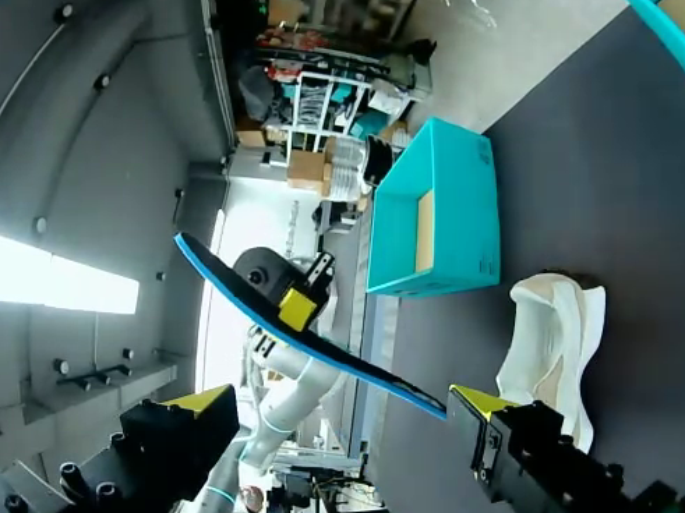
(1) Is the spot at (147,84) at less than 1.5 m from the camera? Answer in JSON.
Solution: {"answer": false}
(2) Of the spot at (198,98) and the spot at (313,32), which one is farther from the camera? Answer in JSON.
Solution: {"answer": "spot at (198,98)"}
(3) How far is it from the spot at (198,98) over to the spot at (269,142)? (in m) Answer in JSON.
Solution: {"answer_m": 1.74}
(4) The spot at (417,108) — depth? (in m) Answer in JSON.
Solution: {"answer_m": 3.07}
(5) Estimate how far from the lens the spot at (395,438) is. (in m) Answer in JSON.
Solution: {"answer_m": 0.73}
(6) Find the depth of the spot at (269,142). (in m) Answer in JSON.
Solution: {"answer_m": 4.83}
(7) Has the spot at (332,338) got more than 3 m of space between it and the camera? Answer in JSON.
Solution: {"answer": false}
